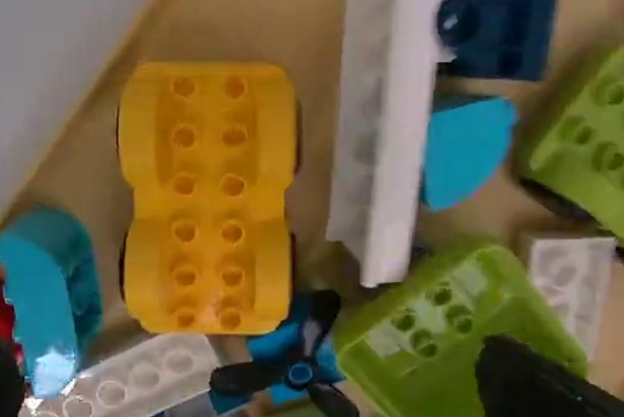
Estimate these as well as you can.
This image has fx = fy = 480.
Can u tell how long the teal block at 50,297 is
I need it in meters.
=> approximately 0.063 m
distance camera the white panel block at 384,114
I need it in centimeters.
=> approximately 14.1 cm
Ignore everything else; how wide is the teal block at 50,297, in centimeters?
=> approximately 3.2 cm
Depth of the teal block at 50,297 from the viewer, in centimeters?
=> approximately 16.4 cm
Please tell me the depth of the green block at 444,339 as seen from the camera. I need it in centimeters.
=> approximately 18.1 cm
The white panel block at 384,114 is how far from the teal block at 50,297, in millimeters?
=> approximately 126 mm
